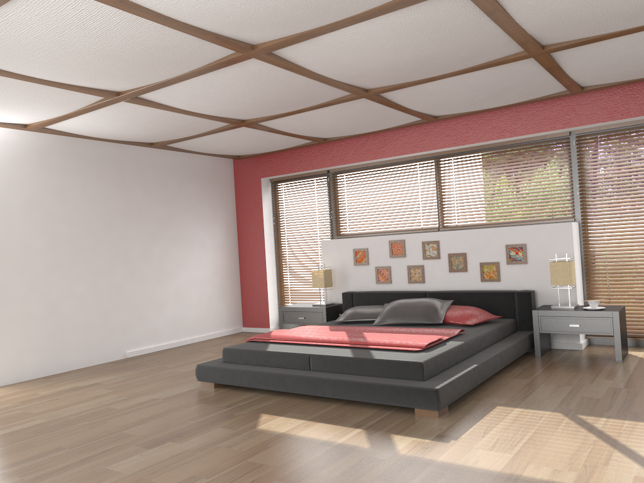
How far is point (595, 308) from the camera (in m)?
4.869
